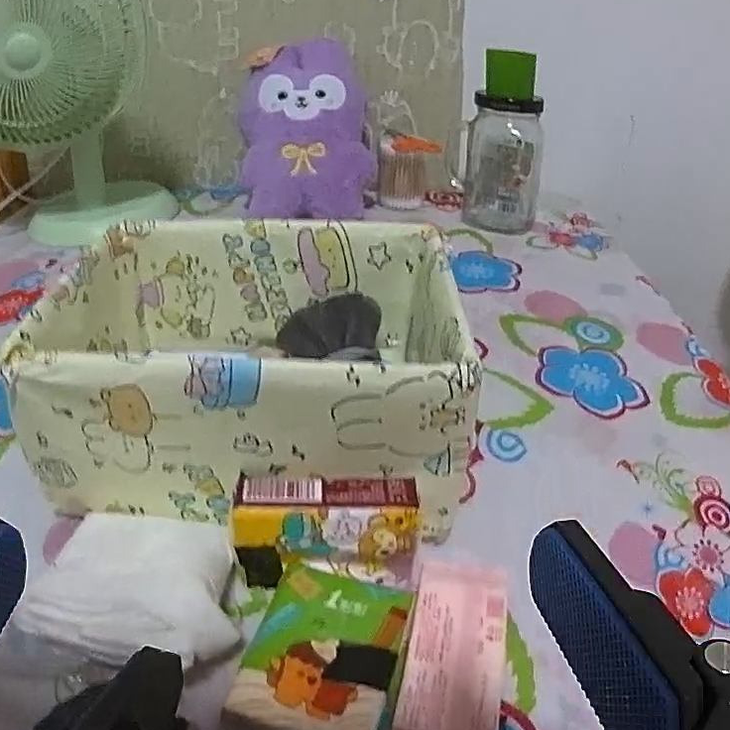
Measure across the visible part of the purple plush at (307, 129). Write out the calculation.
Actual size ≈ 12.6 cm
Edge pixels: (242, 131), (363, 128)
Size in pixels = √((363 − 242)² + (131 − 128)²) = 121 px
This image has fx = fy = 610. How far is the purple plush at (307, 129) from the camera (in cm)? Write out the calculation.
Distance from the camera = focal length × actual size / size in pixels = 610 × 12.6 / 121 = 63.5 cm
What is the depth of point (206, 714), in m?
0.200
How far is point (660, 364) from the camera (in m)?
0.380
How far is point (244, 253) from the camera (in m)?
0.356
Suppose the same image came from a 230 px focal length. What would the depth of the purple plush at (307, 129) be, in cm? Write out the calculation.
Distance from the camera = focal length × actual size / size in pixels = 230 × 12.6 / 121 = 24.0 cm
